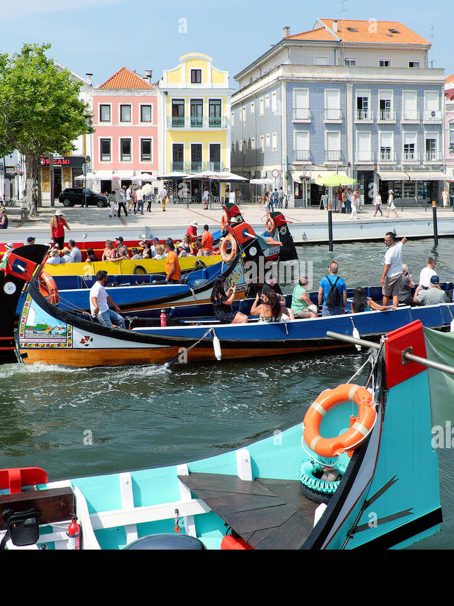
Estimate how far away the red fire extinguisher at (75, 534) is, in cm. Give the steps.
Endpoints: (74, 514), (74, 549)
Real size: about 27.6 cm
Size in pixels = 549 - 514 = 35 px
Focal length: about 690 px
Depth = focal length * real size / size in pixels = 690 * 27.6 / 35 = 544.1 cm
